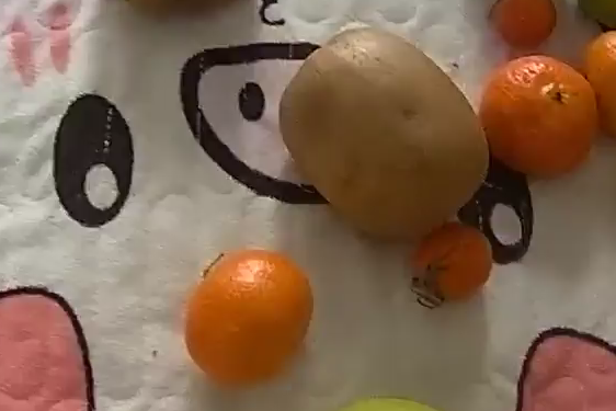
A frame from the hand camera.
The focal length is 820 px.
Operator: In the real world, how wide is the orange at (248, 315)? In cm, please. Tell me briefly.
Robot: The orange at (248, 315) measures 3.5 centimetres across.
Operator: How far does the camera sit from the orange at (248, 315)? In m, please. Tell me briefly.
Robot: From the viewpoint of this photo, the orange at (248, 315) is 0.224 metres away.
